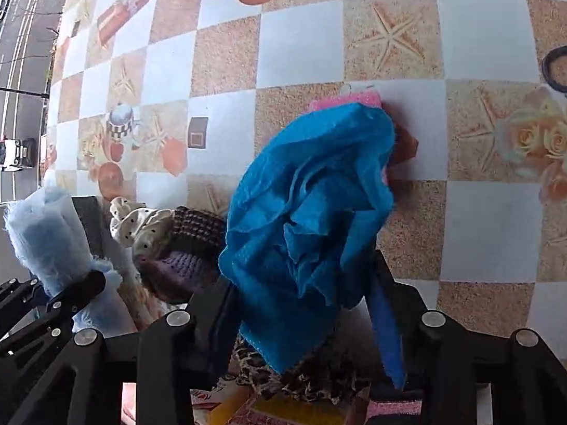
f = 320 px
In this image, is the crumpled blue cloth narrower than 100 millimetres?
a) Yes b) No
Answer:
a) Yes
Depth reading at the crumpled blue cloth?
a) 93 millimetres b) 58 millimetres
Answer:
a) 93 millimetres
